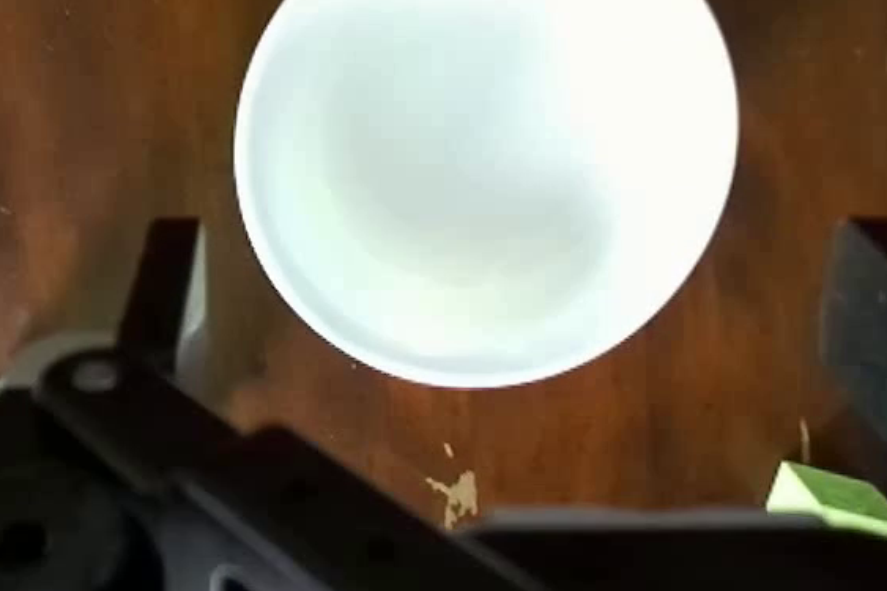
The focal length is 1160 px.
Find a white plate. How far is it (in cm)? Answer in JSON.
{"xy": [486, 104], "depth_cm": 35.7}
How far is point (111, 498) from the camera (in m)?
0.103
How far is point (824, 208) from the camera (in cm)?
37.2
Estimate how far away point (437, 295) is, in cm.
35.7
